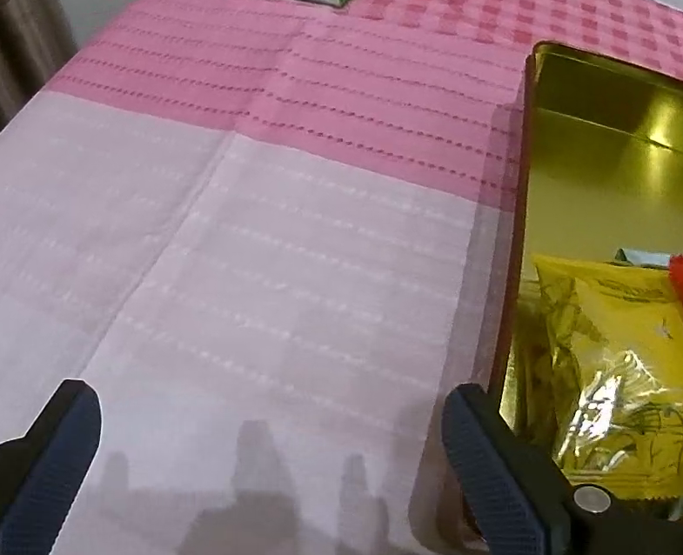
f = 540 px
depth of the spot at pixel <440, 21>
Options: 33.0 centimetres | 229.3 centimetres | 120.2 centimetres | 63.0 centimetres
33.0 centimetres
Compare the depth of the spot at pixel <56, 415> and the spot at pixel <170, 343>; which is closer to the camera?
Options: the spot at pixel <170, 343> | the spot at pixel <56, 415>
the spot at pixel <56, 415>
Length of the straight line joining the spot at pixel <504, 114> and the spot at pixel <579, 413>?
Options: 9.5 centimetres | 18.5 centimetres
18.5 centimetres
How far is the spot at pixel <645, 333> from me, looking through this camera?
Options: 12.3 centimetres | 8.7 centimetres | 17.3 centimetres
17.3 centimetres
